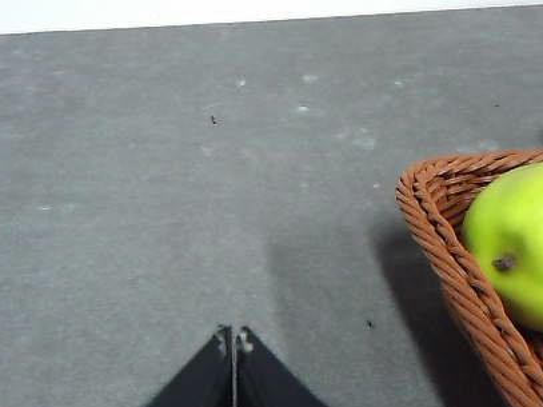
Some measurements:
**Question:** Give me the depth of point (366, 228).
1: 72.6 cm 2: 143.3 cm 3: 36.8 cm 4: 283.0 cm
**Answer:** 3: 36.8 cm

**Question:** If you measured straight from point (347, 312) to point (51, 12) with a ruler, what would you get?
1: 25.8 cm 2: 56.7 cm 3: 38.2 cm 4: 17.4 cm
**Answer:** 2: 56.7 cm

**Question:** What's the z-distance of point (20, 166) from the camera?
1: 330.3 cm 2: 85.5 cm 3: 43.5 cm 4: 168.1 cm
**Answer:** 3: 43.5 cm

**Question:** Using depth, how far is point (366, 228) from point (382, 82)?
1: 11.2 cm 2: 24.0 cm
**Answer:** 2: 24.0 cm

